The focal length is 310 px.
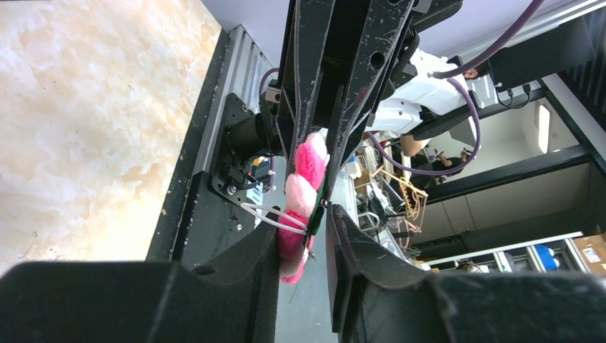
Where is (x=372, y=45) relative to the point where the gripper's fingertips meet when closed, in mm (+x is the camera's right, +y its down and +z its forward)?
(34, -86, 12)

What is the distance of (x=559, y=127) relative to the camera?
3685 mm

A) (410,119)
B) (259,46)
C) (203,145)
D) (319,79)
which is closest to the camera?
(319,79)

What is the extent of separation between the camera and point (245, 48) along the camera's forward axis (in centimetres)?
64.2

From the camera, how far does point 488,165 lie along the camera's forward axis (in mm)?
3902

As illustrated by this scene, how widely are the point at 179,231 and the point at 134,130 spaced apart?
0.125 metres

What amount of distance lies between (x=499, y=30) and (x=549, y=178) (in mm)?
3737

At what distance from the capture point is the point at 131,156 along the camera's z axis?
0.325 meters

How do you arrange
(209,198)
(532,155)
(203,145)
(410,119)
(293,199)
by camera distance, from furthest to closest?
(532,155), (410,119), (203,145), (209,198), (293,199)

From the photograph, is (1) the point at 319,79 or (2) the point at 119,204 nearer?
(1) the point at 319,79

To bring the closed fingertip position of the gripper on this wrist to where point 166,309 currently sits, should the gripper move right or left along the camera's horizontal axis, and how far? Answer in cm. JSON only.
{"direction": "left", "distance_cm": 1.6}

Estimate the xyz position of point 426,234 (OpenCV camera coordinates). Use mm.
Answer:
(1635, 858, 4232)

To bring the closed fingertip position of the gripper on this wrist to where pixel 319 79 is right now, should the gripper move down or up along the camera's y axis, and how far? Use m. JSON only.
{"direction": "up", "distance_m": 0.068}

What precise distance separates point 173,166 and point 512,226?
14.564ft

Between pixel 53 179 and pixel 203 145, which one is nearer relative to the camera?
pixel 53 179

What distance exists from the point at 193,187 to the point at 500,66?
2.686ft

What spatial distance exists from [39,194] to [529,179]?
171.50 inches

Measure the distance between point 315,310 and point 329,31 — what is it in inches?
20.00

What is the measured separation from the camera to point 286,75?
0.656 feet

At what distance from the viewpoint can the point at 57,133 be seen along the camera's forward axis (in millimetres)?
267

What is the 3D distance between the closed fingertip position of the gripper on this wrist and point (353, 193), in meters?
0.856

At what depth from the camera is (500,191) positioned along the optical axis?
12.131ft

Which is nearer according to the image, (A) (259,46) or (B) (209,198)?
(B) (209,198)

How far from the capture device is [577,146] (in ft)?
11.581

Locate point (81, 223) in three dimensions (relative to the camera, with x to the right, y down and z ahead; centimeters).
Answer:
(-19.5, 4.5, 26.3)

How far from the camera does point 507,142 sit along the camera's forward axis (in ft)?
13.394

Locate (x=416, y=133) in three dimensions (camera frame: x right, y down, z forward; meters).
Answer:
(0.186, -0.064, 0.526)
